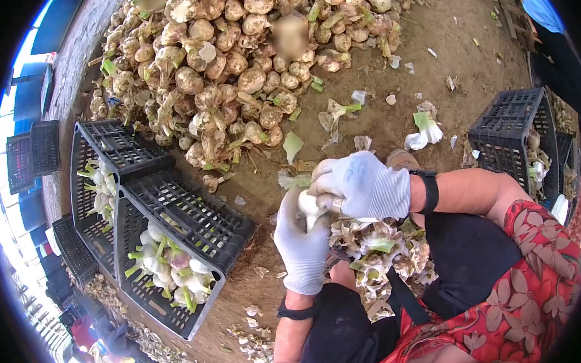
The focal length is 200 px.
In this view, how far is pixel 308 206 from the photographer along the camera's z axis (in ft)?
0.94

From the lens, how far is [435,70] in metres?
0.37

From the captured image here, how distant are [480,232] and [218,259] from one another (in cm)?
41.7

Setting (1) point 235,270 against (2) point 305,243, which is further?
(1) point 235,270

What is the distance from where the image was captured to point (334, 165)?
245 mm

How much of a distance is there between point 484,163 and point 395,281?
0.45 m

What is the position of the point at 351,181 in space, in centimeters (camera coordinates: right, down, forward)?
(6.7, 0.0, 21.2)

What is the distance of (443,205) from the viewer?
207mm

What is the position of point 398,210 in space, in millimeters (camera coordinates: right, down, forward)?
(130, 36, 214)

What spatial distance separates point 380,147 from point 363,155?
0.25 m

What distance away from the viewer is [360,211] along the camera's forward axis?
0.734ft

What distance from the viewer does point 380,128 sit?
430 mm

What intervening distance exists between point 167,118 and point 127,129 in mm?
326

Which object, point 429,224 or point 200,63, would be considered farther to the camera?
point 429,224

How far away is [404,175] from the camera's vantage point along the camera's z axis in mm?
222

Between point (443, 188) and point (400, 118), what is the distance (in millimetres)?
277

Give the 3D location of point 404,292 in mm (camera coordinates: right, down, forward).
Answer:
(235, 235, 316)

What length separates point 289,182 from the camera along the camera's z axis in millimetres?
474

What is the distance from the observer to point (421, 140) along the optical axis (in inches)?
16.14

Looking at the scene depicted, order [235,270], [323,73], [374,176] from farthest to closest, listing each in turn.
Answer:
[235,270], [323,73], [374,176]

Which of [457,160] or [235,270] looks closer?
[457,160]

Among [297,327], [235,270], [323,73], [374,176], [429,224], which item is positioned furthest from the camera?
[235,270]

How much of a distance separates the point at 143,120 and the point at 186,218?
31.6 cm
